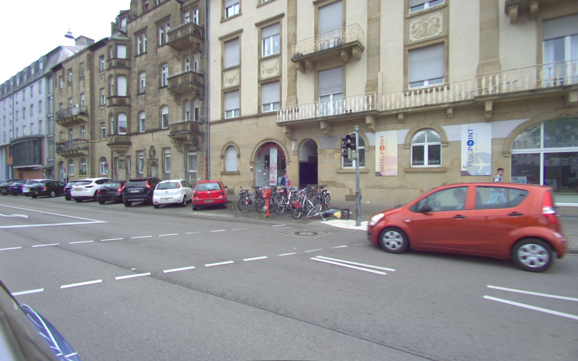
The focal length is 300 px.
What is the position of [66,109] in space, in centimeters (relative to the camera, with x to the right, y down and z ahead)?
(-2698, -835, 3708)

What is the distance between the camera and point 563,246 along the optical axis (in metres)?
4.95

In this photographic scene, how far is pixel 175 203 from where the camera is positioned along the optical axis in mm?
16170

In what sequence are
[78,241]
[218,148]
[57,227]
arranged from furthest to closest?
[218,148]
[57,227]
[78,241]

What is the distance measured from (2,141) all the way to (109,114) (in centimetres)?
4269

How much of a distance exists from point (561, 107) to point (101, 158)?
37.1m

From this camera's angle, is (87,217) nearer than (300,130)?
Yes

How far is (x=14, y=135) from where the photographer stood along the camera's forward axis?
1975 inches

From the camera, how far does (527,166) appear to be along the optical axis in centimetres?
1637

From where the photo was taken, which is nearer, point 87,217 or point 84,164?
point 87,217

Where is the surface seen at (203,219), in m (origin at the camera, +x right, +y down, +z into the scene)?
(-3.39, 1.62, 12.63)

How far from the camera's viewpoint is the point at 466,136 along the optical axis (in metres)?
13.2

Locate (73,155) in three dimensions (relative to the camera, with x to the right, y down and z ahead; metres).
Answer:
(-23.98, -2.68, 34.15)

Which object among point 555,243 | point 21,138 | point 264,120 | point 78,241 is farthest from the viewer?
point 21,138

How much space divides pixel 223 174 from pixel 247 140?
10.4 ft

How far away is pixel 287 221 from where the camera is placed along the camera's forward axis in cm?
1106

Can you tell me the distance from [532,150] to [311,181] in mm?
11118

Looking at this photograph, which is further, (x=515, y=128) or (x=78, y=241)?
(x=515, y=128)

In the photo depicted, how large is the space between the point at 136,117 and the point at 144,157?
13.3 ft

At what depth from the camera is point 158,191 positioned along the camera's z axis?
1613 centimetres

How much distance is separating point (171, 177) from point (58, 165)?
24.5 meters

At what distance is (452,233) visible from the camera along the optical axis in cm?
579

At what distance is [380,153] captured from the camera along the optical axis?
1533 cm
